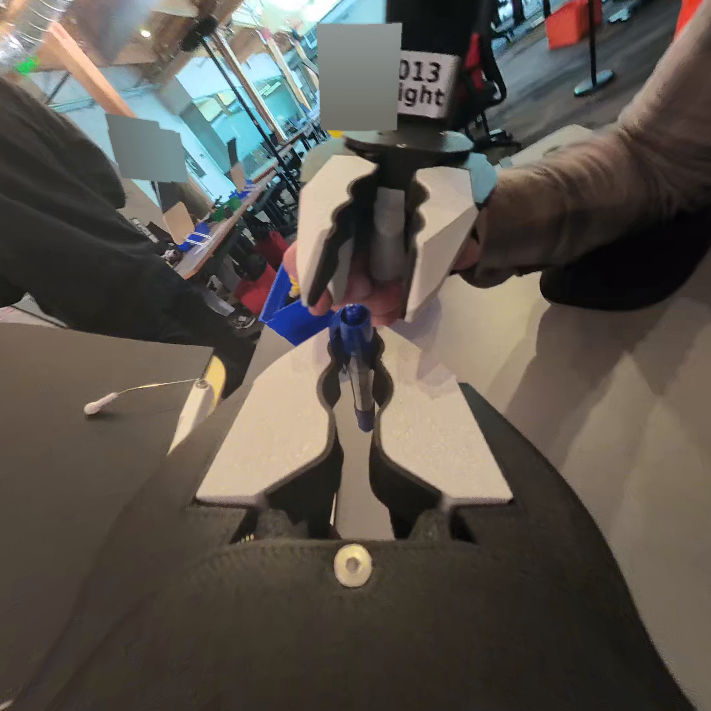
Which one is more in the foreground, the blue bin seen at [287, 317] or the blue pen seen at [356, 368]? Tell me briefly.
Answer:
Going with the blue pen.
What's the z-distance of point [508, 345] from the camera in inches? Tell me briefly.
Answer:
Around 14.1 inches.
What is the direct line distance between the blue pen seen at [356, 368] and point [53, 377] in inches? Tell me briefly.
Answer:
Close to 13.2 inches.
